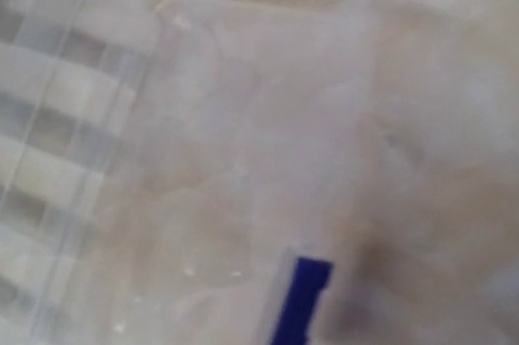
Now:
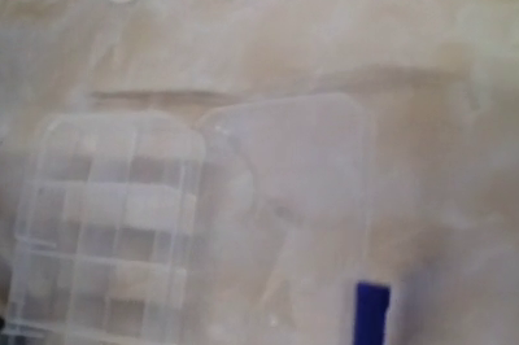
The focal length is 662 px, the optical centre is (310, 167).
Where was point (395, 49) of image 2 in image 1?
out of view
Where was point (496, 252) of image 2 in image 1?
out of view
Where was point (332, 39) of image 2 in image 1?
out of view
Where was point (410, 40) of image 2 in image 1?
out of view
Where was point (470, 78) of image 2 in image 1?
out of view
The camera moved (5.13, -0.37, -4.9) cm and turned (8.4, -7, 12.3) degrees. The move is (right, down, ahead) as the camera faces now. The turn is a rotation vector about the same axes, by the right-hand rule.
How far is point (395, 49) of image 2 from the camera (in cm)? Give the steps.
Match in image 1: out of view, so can't triangulate
Estimated depth ≈ 21.1 cm
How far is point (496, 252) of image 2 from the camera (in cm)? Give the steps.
Match in image 1: out of view, so can't triangulate
Estimated depth ≈ 18.2 cm
